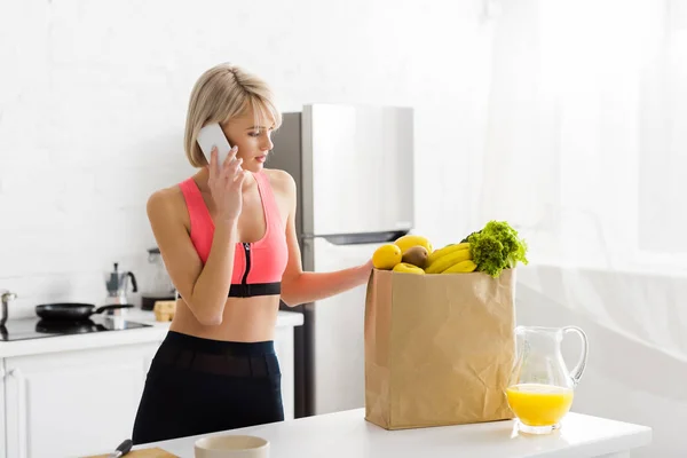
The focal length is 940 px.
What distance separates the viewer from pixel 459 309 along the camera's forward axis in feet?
5.89

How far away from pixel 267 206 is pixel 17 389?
3.94ft

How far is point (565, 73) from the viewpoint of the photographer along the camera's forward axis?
4105mm

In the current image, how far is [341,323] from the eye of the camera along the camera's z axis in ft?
12.4

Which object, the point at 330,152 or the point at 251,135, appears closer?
the point at 251,135

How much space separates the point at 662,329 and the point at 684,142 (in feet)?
2.35

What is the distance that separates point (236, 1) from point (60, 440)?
6.44ft

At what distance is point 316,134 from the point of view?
3639 mm

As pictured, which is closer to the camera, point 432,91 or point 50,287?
point 50,287

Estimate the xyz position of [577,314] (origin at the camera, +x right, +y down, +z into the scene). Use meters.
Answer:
(0.99, 0.36, 3.97)

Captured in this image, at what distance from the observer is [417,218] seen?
4.56 m

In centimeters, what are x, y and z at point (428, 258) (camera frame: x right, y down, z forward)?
(17, 6, 184)

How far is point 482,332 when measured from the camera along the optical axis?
5.97 ft

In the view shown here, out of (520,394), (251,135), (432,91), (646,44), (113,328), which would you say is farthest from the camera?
(432,91)

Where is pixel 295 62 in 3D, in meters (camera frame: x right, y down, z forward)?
(-0.21, -0.74, 4.15)

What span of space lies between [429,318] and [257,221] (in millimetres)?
580

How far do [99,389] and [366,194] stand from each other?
1342 millimetres

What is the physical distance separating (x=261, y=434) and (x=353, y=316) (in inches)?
81.4

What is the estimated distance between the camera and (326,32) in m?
4.26

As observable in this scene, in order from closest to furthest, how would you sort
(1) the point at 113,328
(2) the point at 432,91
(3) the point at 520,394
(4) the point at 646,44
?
1. (3) the point at 520,394
2. (1) the point at 113,328
3. (4) the point at 646,44
4. (2) the point at 432,91

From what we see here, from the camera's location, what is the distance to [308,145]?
364 cm

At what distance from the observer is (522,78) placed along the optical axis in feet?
14.3

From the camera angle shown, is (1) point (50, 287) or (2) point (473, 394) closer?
(2) point (473, 394)
